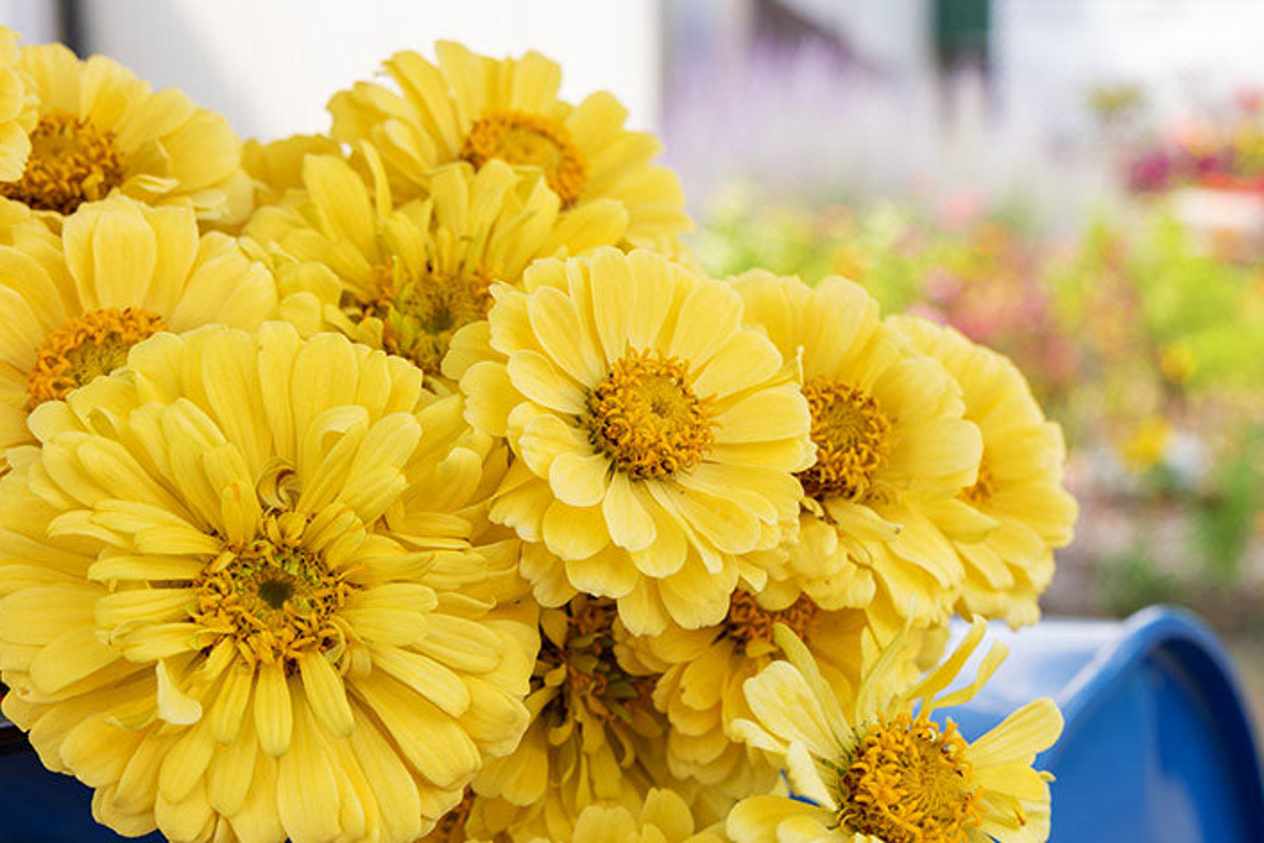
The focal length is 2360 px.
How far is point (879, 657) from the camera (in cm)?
41.3
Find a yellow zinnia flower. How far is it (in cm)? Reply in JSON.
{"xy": [251, 604], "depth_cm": 38.6}
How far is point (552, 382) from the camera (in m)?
0.409
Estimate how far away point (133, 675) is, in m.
0.390
